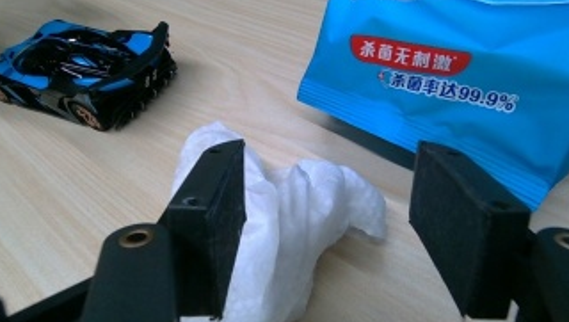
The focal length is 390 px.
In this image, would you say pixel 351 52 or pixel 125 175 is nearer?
pixel 351 52

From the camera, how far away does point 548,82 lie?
0.118 m

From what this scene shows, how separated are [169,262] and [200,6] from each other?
11.41 inches

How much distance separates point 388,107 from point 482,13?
0.163ft

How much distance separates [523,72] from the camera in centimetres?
12.1

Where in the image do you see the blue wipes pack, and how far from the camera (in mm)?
(493, 59), 126 mm

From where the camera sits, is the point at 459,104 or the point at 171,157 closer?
the point at 459,104

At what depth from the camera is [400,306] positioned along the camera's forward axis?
137 millimetres

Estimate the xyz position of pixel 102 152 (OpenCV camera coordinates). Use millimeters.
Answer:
(-101, -5, 215)

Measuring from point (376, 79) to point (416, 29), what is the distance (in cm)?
2.7

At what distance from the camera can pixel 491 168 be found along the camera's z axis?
13.7 centimetres

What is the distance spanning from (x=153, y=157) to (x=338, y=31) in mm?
115

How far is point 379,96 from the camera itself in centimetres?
16.1

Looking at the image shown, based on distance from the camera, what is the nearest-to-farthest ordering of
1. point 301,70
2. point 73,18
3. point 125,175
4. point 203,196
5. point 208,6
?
point 203,196 → point 125,175 → point 301,70 → point 208,6 → point 73,18

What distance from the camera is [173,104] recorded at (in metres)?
0.232

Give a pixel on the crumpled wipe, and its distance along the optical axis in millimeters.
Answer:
[287, 221], 125 millimeters

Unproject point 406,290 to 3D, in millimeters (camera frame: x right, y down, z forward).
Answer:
(44, 46, 140)

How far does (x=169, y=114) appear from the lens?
22.6 cm

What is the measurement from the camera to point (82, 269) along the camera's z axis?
16.9 centimetres
